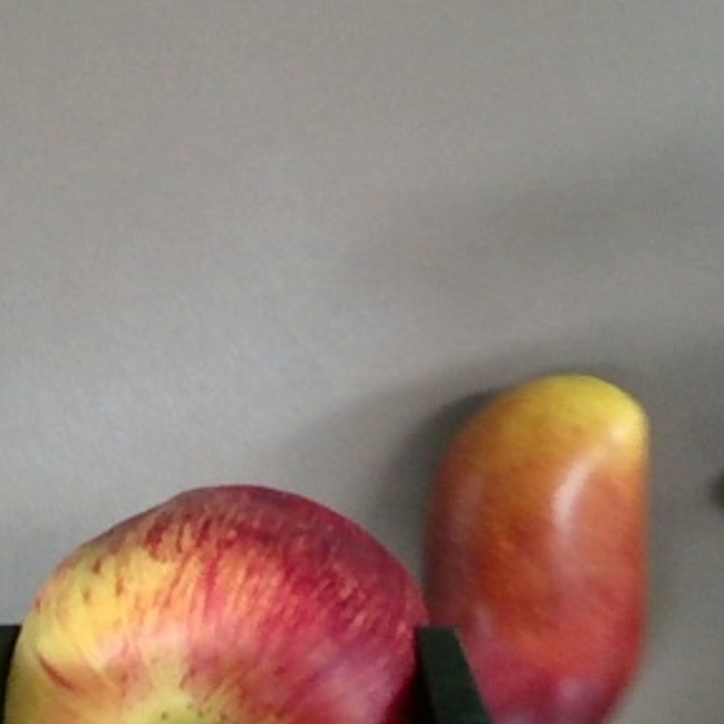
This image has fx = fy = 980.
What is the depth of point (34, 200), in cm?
34.3
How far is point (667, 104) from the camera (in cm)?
31.1
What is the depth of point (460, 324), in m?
0.32
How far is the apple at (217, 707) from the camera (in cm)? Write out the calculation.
Actual span ≈ 5.7 cm
Edge pixels: (6, 707), (409, 707)
Span in the image = 409 - 6 = 403 px
Depth = focal length × actual span / span in the image = 980 × 5.7 / 403 = 13.9 cm
